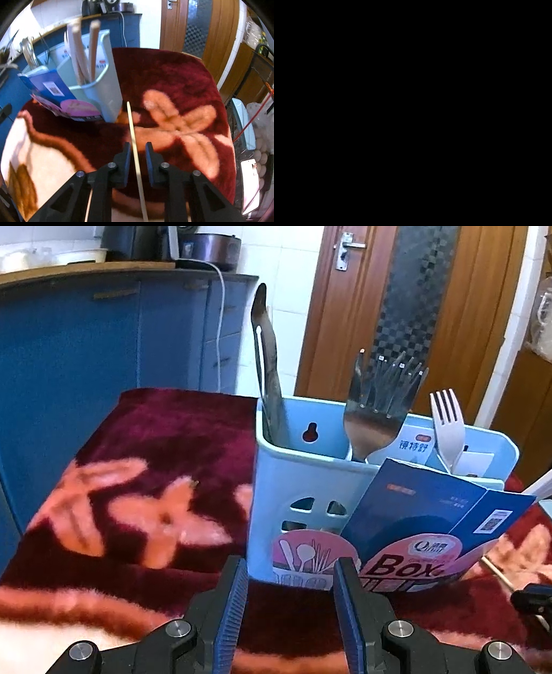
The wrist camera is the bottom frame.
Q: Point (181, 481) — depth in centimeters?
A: 29.6 centimetres
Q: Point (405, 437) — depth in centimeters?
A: 22.2 centimetres
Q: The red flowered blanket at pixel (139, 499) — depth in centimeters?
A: 26.5 centimetres
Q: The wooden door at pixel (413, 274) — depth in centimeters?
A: 117.0 centimetres
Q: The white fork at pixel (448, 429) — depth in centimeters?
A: 21.0 centimetres
